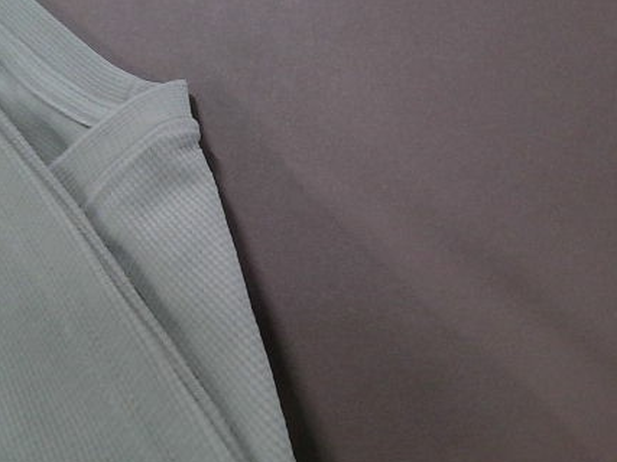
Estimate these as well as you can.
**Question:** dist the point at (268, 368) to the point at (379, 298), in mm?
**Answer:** 44 mm

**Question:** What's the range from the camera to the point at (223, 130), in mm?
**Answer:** 235 mm

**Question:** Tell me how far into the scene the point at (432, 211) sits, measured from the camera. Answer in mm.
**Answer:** 217 mm

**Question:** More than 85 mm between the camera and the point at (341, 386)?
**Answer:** yes

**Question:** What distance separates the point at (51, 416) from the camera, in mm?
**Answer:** 205 mm

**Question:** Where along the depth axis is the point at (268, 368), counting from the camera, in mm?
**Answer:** 195 mm

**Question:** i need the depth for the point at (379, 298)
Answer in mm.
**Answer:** 215 mm

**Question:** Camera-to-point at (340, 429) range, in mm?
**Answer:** 209 mm

